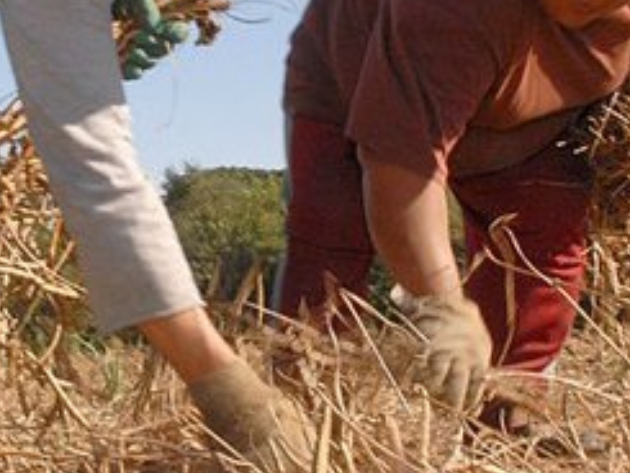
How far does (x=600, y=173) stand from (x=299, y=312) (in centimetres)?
68

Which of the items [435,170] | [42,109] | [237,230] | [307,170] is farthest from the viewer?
[237,230]

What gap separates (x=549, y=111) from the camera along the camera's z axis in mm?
2682

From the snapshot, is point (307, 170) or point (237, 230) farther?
point (237, 230)

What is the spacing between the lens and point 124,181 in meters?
1.88

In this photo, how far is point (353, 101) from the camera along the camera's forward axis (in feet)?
7.74

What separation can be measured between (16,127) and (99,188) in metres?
0.70

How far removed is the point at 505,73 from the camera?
96.4 inches

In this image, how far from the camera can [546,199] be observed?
2.90 m

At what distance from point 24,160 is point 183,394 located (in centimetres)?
49

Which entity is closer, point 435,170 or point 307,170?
point 435,170

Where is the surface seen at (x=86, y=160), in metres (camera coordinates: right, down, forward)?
(-0.29, -0.10, 1.87)

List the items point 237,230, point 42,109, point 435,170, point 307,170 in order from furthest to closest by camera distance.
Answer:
point 237,230 → point 307,170 → point 435,170 → point 42,109

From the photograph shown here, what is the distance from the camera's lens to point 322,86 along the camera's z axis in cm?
278

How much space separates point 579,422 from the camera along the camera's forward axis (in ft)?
7.39

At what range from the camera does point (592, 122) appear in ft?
9.47

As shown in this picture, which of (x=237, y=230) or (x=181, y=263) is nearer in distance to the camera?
(x=181, y=263)

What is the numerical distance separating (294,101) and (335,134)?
11 centimetres

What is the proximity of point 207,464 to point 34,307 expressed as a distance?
22.8 inches

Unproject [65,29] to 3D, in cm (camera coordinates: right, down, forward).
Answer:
(-31, -26, 183)

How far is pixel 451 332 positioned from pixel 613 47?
665 mm

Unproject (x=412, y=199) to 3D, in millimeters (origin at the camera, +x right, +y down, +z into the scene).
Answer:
(148, -58, 2312)

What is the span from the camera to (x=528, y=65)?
2.49 meters
